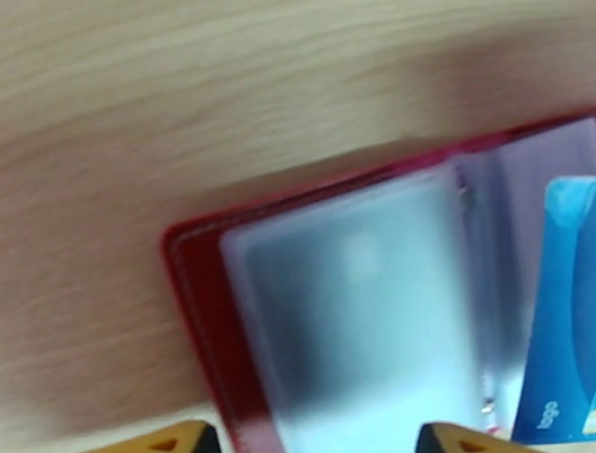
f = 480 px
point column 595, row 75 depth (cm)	14.1
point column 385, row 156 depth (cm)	12.0
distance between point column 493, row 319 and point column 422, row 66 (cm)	7.6
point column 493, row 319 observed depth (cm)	13.1
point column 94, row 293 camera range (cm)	10.3
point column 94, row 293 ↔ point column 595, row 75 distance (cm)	17.6
